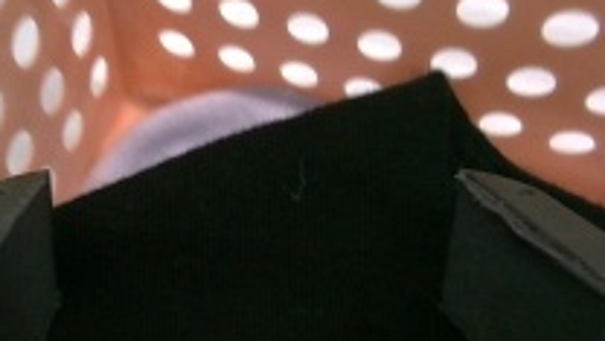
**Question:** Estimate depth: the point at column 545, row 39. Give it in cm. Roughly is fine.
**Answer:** 12

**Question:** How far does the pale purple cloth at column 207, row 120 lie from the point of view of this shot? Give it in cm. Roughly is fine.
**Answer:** 15

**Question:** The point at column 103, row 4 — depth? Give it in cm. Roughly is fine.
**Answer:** 13

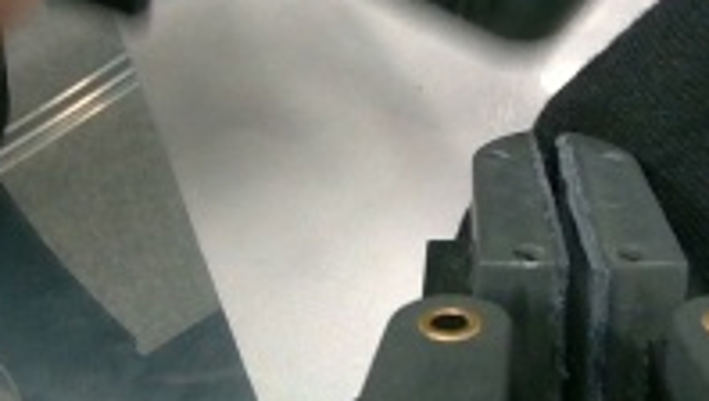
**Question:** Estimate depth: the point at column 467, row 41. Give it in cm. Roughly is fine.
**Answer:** 17

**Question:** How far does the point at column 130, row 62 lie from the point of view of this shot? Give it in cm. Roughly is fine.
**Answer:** 22

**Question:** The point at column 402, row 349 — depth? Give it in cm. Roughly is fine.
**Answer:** 7

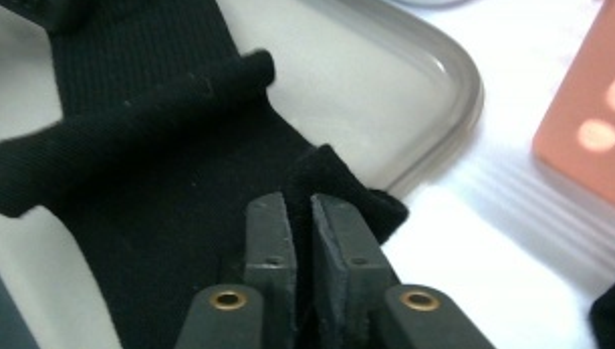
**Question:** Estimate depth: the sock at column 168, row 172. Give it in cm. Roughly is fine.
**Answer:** 14

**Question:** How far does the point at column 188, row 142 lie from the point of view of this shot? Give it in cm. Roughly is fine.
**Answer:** 14

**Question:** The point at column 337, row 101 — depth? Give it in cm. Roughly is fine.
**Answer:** 16

